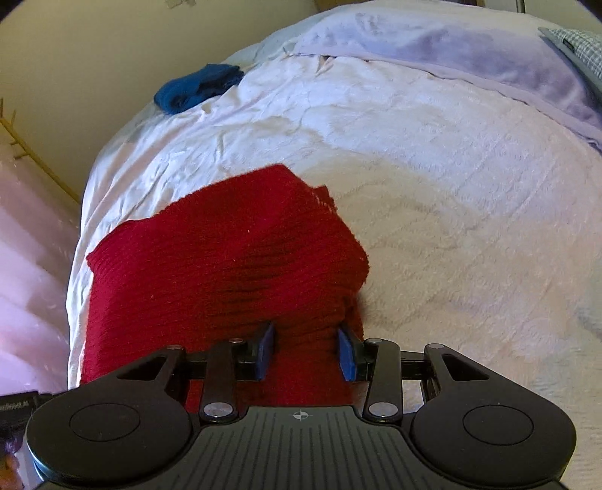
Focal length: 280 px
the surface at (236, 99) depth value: 55.5 centimeters.
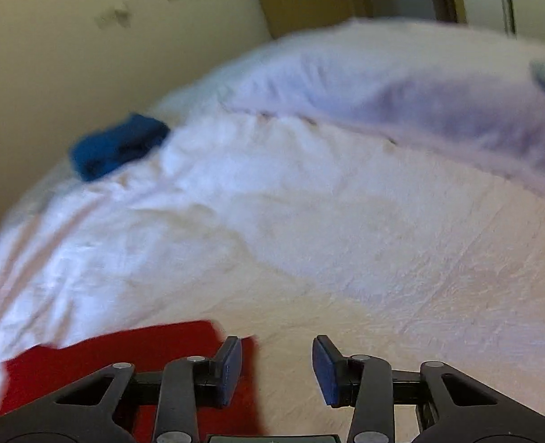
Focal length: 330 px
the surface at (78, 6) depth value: 124.3 centimeters.
